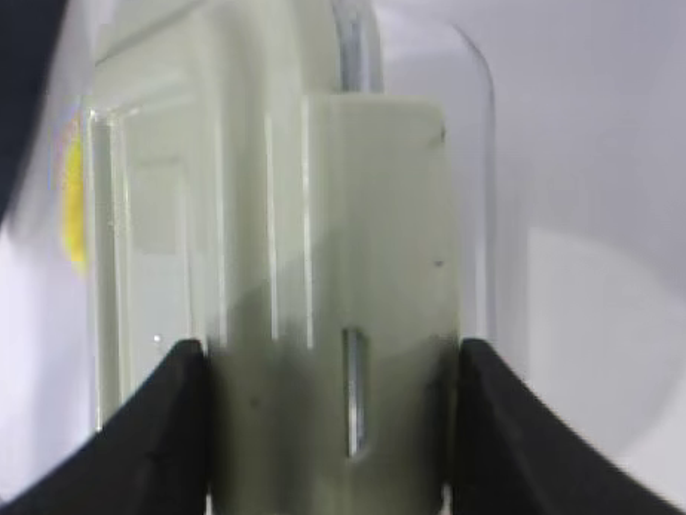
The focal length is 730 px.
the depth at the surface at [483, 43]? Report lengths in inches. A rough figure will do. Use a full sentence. The surface at [483, 43] lies at roughly 7 inches from the camera.
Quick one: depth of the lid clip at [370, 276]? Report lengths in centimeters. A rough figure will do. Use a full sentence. The lid clip at [370, 276] lies at roughly 10 centimeters from the camera.
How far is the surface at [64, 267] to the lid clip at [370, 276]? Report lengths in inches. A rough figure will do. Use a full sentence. The direct distance between the surface at [64, 267] and the lid clip at [370, 276] works out to 14 inches.
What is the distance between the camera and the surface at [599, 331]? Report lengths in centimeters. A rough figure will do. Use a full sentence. From where the picture was taken, the surface at [599, 331] is about 16 centimeters away.
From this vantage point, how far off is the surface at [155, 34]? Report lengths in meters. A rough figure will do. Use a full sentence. The surface at [155, 34] has a depth from the camera of 0.13 meters.
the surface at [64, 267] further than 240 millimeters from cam Yes.
